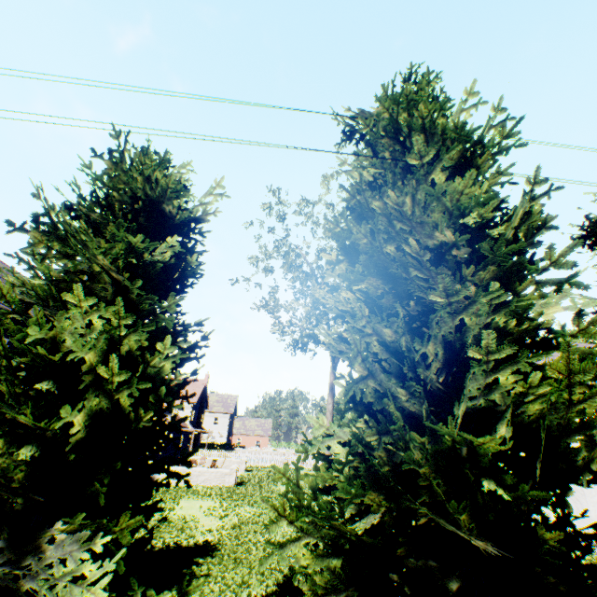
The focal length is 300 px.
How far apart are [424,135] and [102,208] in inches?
218

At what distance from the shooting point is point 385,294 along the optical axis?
14.1 ft

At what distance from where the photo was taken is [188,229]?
17.2ft

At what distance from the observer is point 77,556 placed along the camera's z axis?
2787mm

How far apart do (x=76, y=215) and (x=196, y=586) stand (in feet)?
17.8

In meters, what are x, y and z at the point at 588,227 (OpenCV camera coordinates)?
(7.20, -1.77, 7.42)

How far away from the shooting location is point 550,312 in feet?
13.6

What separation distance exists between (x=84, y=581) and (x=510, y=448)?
15.7ft

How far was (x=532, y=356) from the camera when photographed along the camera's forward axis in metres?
2.99

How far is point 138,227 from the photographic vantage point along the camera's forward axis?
196 inches

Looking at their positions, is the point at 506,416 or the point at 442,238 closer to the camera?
the point at 506,416

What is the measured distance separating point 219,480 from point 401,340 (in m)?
18.5

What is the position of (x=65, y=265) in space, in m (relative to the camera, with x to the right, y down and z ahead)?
(-3.65, -0.52, 4.68)

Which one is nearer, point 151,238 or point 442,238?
point 442,238

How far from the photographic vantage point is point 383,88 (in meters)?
6.65

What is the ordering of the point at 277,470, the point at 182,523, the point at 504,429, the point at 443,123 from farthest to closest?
the point at 182,523 → the point at 443,123 → the point at 277,470 → the point at 504,429

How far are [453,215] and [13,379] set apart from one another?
5931mm

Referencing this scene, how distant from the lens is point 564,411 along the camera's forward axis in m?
2.94

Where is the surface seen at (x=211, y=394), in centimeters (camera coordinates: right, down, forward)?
(-1987, 2178, 6800)

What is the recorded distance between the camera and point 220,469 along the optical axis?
1816 centimetres

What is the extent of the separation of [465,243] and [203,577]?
10416 millimetres

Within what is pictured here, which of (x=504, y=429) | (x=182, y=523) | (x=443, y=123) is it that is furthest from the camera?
(x=182, y=523)

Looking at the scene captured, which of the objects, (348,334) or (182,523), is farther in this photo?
(182,523)
